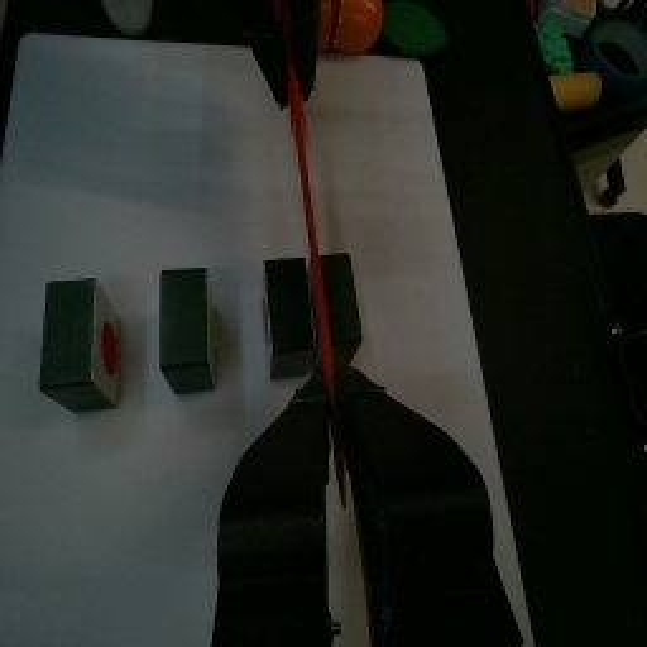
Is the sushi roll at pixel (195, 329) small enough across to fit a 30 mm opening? Yes
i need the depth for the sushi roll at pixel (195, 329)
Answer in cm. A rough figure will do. 16 cm
